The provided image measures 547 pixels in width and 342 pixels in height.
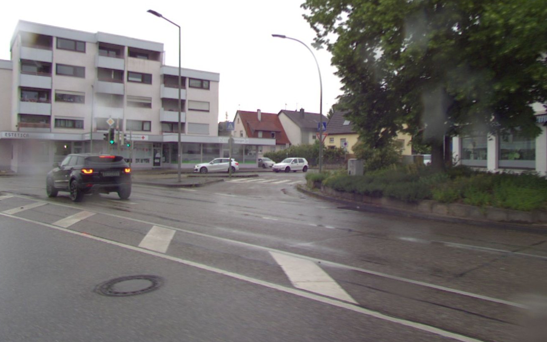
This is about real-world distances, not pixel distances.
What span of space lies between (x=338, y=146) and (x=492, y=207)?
4768cm

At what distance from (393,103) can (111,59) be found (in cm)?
3916

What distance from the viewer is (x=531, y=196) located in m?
10.1

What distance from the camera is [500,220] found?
10.2 m

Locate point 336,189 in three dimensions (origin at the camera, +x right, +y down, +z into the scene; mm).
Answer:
(2396, 685, 15914)

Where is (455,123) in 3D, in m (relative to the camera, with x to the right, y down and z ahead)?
(5.29, -1.33, 12.08)

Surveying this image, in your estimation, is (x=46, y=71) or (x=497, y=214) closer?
(x=497, y=214)

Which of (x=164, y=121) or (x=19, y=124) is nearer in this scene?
(x=19, y=124)

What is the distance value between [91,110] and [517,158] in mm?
41723

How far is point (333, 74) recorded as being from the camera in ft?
48.4

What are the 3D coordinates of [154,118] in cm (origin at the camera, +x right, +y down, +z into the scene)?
(-1429, -612, 5007)

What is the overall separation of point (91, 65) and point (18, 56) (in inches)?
276

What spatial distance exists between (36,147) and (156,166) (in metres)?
17.6

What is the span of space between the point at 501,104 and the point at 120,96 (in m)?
45.1

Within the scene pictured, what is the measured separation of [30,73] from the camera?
1695 inches

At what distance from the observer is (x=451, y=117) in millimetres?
12402

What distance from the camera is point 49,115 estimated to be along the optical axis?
4435 cm

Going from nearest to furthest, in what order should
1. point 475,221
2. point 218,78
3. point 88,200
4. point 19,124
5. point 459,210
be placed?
point 475,221, point 459,210, point 88,200, point 19,124, point 218,78

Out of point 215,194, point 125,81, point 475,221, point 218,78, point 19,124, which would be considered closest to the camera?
point 475,221

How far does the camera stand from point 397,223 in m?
12.7

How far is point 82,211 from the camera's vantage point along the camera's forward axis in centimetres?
1157

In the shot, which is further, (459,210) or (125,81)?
(125,81)

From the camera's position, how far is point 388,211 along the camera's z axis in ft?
41.0
